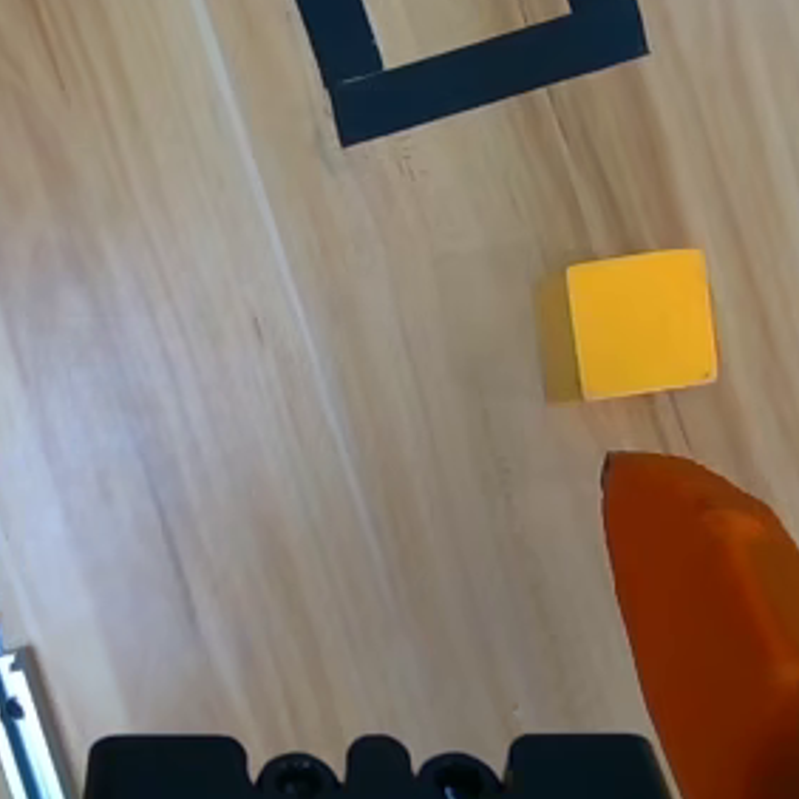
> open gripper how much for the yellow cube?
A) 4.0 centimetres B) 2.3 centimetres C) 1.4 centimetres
A
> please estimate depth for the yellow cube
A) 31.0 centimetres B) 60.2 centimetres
A
